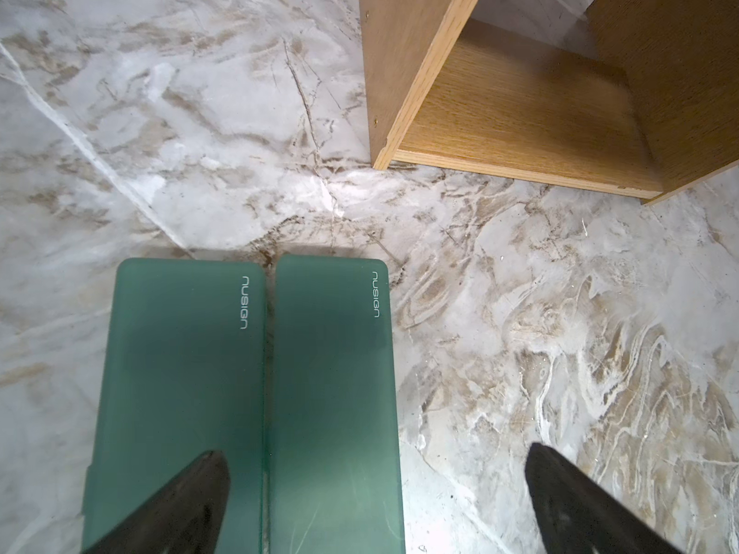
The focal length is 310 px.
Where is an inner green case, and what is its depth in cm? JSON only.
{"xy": [335, 476], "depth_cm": 15.8}
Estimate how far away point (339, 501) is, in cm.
15.6
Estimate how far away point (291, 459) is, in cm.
15.4
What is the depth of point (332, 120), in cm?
23.9
